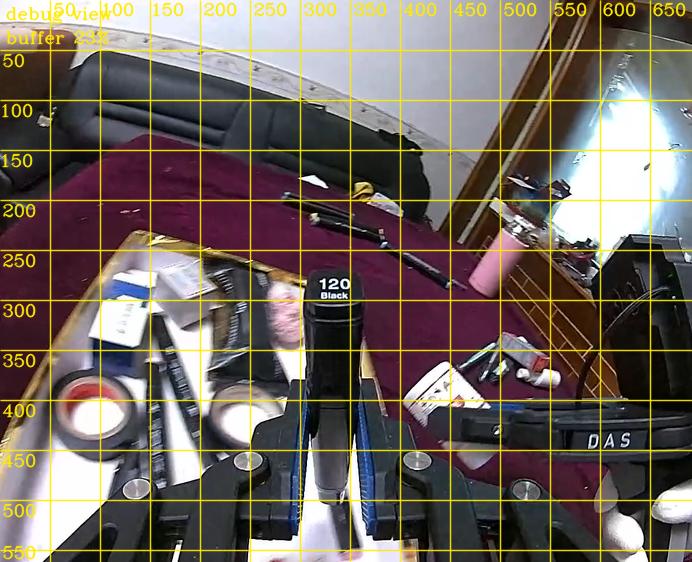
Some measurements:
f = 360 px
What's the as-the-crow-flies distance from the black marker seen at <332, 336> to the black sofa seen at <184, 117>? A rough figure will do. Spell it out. one hundred fifty-seven centimetres
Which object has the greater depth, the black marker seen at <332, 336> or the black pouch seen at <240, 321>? the black pouch
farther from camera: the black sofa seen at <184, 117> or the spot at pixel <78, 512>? the black sofa seen at <184, 117>
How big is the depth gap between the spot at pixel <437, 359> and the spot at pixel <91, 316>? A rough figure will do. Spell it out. twenty-two centimetres
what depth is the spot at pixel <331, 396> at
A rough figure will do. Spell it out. ten centimetres
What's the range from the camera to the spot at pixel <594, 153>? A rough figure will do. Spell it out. one hundred thirty centimetres
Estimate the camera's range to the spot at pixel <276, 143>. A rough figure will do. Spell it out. one hundred forty-nine centimetres
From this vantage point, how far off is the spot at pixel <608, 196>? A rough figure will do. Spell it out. one hundred twenty-one centimetres
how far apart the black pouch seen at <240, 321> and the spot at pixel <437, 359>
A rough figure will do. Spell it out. twenty-six centimetres
